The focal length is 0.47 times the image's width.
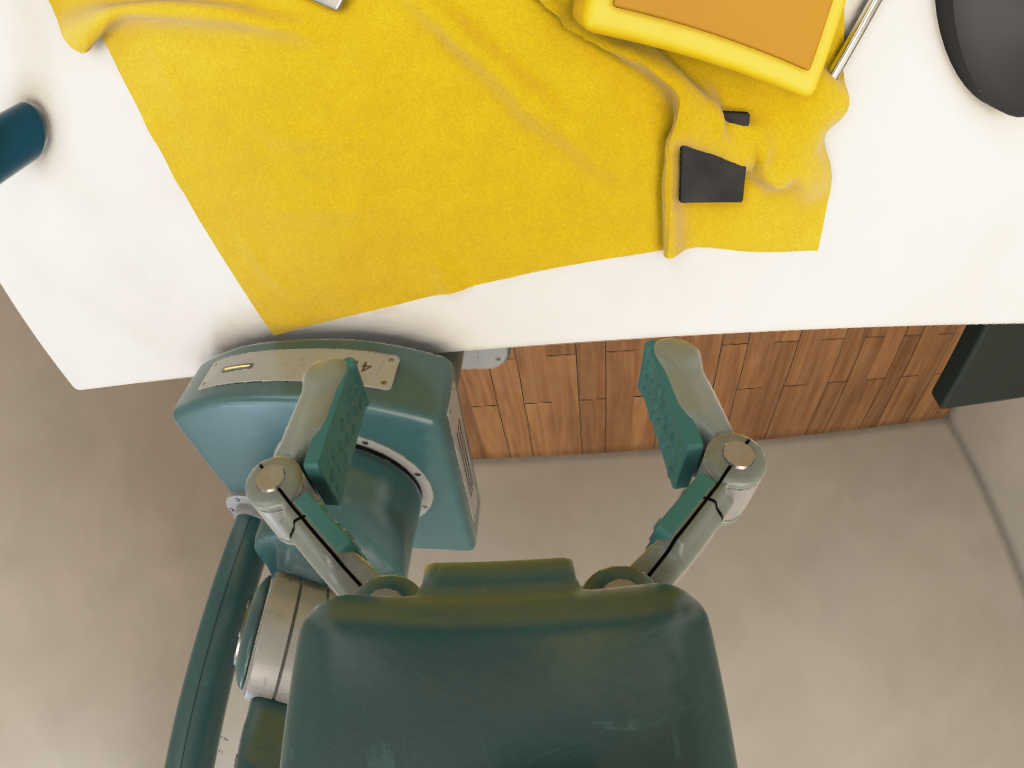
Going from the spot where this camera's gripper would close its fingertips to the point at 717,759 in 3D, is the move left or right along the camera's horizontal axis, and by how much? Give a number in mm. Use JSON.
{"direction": "right", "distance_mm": 26}

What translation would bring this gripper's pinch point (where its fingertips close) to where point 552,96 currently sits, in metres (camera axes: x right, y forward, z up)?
(0.030, 0.163, 0.187)

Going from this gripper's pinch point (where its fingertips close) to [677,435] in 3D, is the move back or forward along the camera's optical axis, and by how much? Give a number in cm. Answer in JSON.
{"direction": "back", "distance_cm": 2.5}

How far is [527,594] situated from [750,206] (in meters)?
0.367

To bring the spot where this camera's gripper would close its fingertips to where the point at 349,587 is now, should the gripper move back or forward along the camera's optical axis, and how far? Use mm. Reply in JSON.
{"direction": "back", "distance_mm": 45}

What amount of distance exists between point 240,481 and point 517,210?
0.411m

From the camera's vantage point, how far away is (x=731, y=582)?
1336 mm

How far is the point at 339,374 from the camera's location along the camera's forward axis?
4.29 inches

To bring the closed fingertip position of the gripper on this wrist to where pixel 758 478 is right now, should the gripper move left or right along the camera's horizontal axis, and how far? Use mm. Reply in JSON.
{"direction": "right", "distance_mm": 49}

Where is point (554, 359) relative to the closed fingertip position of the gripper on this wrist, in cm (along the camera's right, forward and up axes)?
(13.1, 133.6, 7.0)

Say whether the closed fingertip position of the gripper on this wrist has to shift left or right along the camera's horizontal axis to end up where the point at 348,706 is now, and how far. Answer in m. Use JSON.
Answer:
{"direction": "left", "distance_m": 0.016}

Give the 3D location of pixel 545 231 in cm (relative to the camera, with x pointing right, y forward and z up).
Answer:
(2.6, 36.2, 11.8)

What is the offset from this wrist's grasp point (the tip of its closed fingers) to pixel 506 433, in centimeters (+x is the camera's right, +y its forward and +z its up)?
(-1.7, 159.8, -18.0)

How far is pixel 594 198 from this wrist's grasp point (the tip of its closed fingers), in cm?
26.5

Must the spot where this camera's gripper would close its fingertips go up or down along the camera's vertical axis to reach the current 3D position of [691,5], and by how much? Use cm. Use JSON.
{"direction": "up", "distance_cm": 18.1}

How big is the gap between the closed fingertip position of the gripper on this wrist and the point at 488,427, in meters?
1.589

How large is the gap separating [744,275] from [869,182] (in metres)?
0.142

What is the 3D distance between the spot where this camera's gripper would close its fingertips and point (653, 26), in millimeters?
202

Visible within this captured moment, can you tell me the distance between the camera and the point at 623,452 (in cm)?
176.2

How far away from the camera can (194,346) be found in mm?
466
